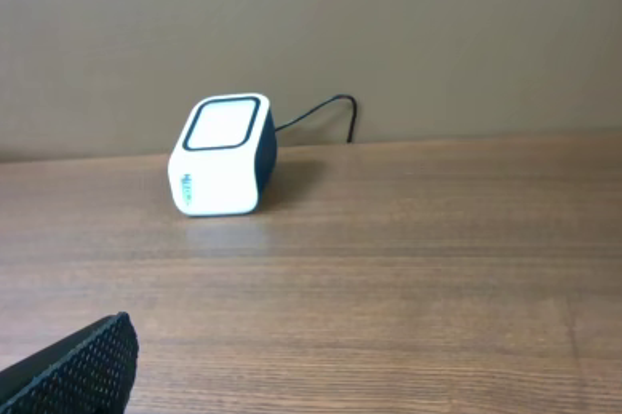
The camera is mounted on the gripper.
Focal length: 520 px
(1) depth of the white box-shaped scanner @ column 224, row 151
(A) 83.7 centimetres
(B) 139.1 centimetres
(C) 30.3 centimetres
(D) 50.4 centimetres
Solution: (D)
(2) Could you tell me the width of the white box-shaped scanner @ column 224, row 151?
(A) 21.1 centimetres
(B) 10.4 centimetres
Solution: (B)
